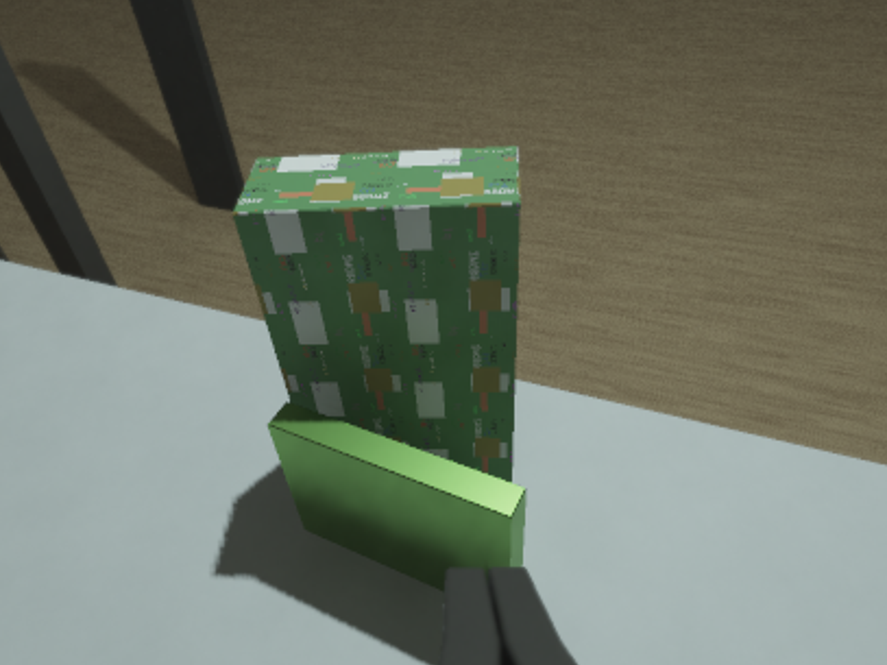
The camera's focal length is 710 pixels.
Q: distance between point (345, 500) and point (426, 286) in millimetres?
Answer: 131
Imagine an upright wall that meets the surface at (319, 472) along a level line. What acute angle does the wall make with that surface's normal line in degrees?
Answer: 90
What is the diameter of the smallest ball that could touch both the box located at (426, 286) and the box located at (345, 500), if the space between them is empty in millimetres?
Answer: 20
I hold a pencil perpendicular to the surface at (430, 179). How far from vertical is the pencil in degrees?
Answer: 0
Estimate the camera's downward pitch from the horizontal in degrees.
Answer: 42
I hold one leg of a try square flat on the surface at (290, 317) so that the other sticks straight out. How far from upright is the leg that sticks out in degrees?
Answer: 90
